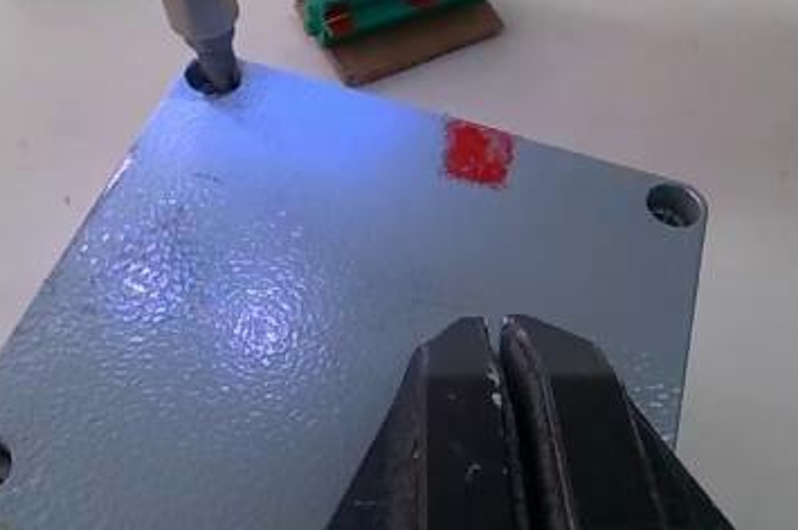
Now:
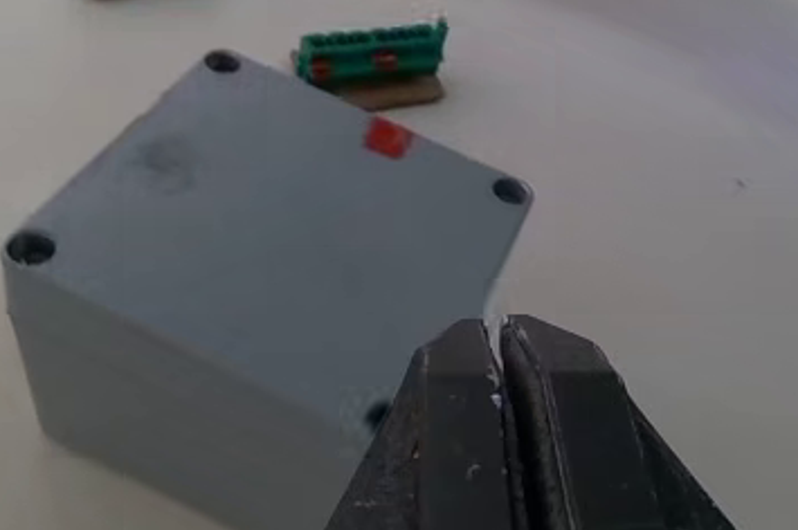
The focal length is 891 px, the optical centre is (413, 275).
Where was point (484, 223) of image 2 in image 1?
[650, 263]
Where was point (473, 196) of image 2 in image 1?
[624, 223]
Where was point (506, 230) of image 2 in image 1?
[685, 268]
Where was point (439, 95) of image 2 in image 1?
[497, 27]
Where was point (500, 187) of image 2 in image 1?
[656, 201]
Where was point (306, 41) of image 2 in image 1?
out of view
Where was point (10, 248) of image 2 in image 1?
out of view
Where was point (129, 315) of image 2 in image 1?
out of view
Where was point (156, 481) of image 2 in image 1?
out of view
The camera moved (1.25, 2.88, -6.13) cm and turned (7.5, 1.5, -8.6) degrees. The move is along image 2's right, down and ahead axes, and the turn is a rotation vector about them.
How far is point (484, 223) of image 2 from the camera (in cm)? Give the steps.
Same point in image 1: (650, 263)
Lens distortion: small
With the camera's turn undone = (650, 263) rotated by (-7.5, -1.5, 8.6) degrees = (618, 413)
Shift in y = 413 - 223 = 190 px
Pixels from centre = 413 - 275 = 138 px
Depth = (focal length * move down - pixels from centre * move ahead) / shift = (891 * 2.88 - 138 * (-6.13)) / 190 = (2566.08 - (-845.94)) / 190 = 3412.02 / 190 = 18.0 cm
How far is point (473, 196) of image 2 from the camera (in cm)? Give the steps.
Same point in image 1: (624, 223)
Lens distortion: small
With the camera's turn undone = (624, 223) rotated by (-7.5, -1.5, 8.6) degrees = (597, 370)
Shift in y = 370 - 196 = 174 px
Pixels from centre = 370 - 275 = 95 px
Depth = (focal length * move down - pixels from centre * move ahead) / shift = (891 * 2.88 - 95 * (-6.13)) / 174 = (2566.08 - (-582.35)) / 174 = 3148.43 / 174 = 18.1 cm
